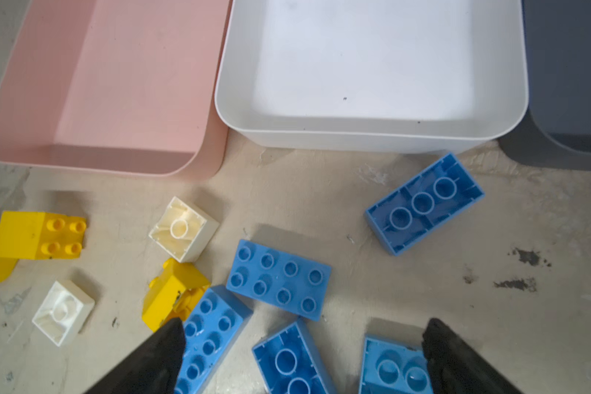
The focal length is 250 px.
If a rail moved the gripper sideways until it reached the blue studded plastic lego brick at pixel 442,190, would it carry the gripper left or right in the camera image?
Right.
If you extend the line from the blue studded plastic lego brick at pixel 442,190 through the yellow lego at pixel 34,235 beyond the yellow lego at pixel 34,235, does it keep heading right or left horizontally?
Left.
